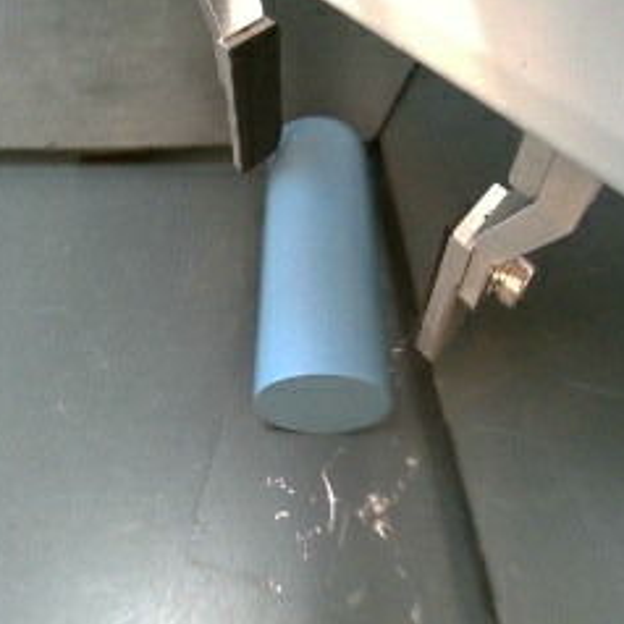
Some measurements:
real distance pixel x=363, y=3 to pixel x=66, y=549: 13.4 cm
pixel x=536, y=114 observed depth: 6.6 cm
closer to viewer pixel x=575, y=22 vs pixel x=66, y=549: pixel x=575, y=22
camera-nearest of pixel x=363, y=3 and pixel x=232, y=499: pixel x=363, y=3
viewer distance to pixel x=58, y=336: 15.3 cm
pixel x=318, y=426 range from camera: 13.9 cm
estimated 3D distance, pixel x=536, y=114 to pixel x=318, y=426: 9.6 cm
